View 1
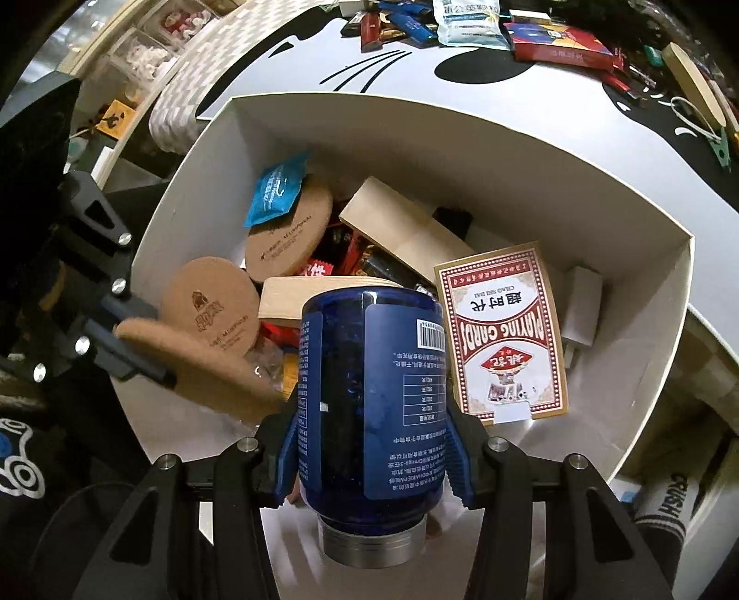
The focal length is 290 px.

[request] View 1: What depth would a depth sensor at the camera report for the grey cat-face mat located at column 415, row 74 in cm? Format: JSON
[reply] {"answer_cm": 15.5}
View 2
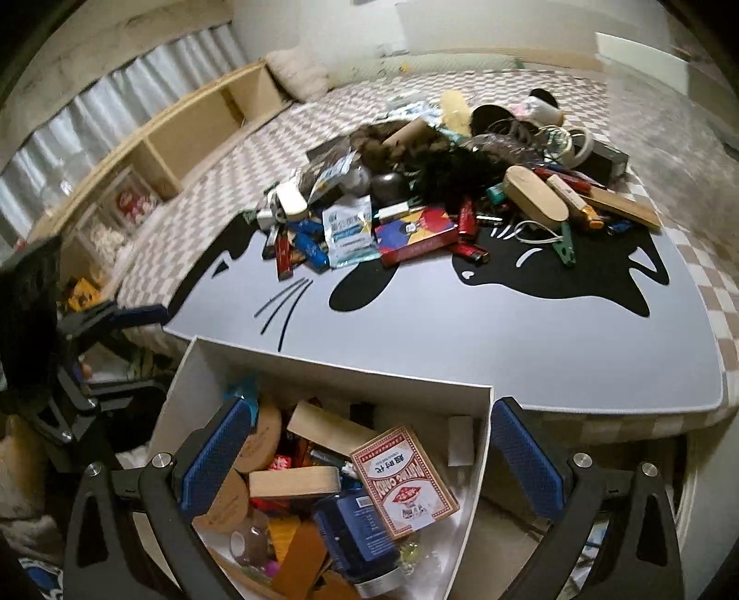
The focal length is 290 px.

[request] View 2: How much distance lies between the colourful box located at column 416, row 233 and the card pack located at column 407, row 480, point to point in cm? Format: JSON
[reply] {"answer_cm": 24.7}
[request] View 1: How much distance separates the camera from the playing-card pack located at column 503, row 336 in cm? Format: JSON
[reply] {"answer_cm": 12.7}
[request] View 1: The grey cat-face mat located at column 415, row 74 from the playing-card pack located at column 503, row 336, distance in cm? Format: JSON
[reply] {"answer_cm": 19.7}
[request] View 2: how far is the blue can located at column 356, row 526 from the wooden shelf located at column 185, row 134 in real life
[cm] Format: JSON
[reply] {"answer_cm": 135.8}
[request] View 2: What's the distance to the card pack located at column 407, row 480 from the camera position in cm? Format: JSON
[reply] {"answer_cm": 19.6}
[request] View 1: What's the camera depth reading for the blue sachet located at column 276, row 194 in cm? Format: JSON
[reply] {"answer_cm": 19.8}
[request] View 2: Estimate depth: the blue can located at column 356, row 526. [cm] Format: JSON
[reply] {"answer_cm": 16.8}
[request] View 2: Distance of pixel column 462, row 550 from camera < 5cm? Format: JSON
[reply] {"answer": false}
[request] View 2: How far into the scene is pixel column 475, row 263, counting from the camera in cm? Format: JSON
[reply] {"answer_cm": 28.3}
